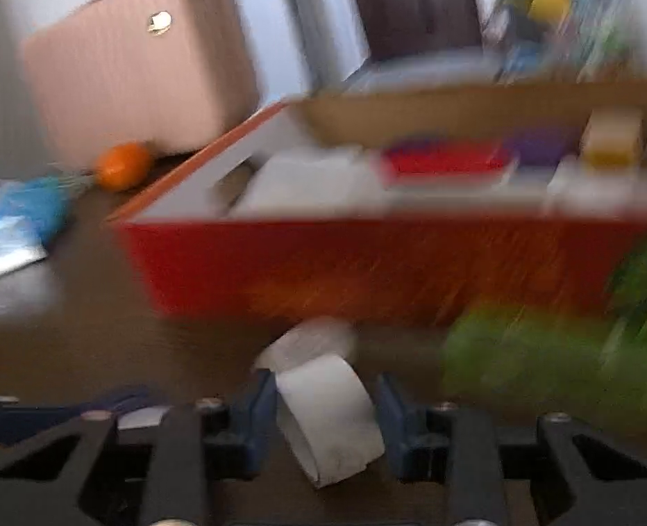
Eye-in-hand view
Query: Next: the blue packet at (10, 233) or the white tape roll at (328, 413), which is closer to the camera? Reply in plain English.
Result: Between the blue packet at (10, 233) and the white tape roll at (328, 413), the lens is nearest to the white tape roll.
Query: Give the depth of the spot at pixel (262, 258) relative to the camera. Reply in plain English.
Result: The z-distance from the camera to the spot at pixel (262, 258) is 244 millimeters.
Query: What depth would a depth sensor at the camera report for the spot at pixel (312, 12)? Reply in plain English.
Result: From where the picture was taken, the spot at pixel (312, 12) is about 3850 millimeters away.
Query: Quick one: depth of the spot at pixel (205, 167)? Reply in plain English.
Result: Measured from the camera, the spot at pixel (205, 167) is 352 millimeters away.
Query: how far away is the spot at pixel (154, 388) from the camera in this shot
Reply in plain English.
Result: From where the picture was taken, the spot at pixel (154, 388) is about 259 millimeters away.
